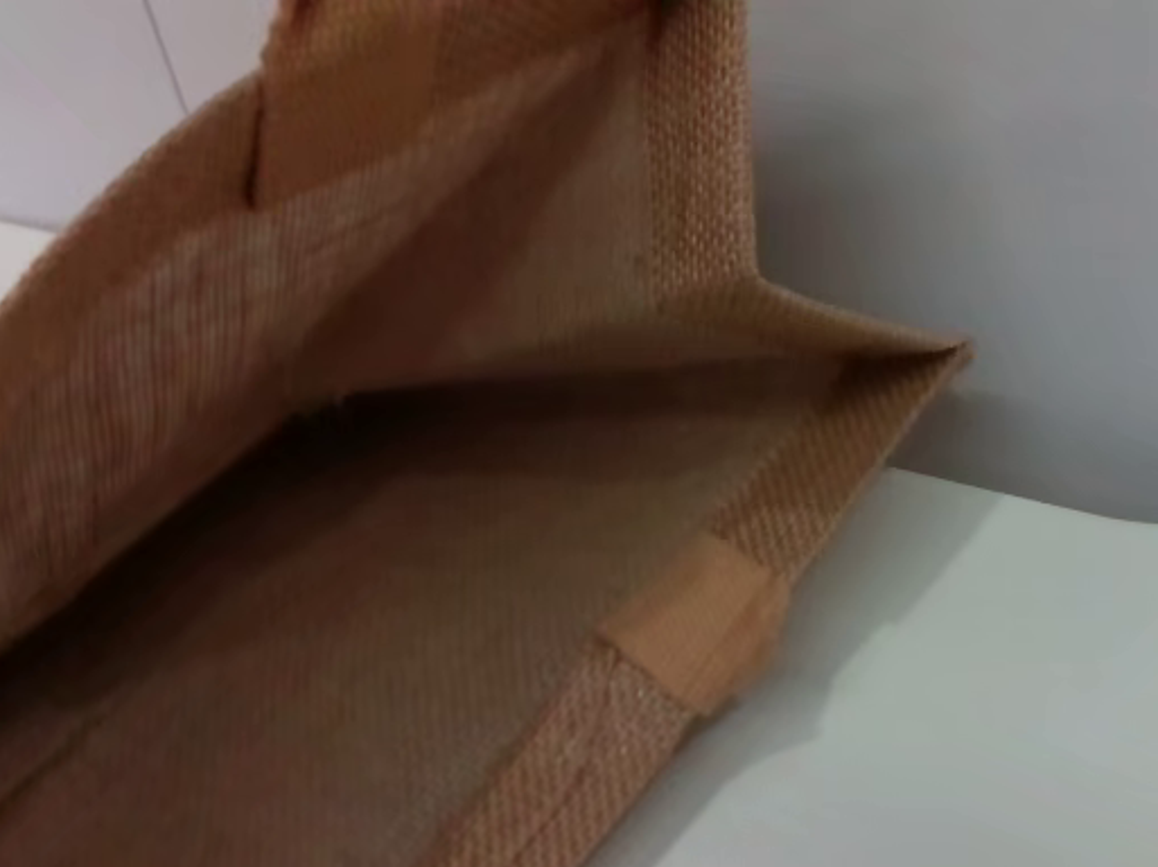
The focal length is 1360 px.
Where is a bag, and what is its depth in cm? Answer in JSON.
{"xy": [290, 775], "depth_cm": 30.4}
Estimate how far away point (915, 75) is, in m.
0.347
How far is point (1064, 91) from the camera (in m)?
0.327
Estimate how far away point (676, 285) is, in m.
0.302
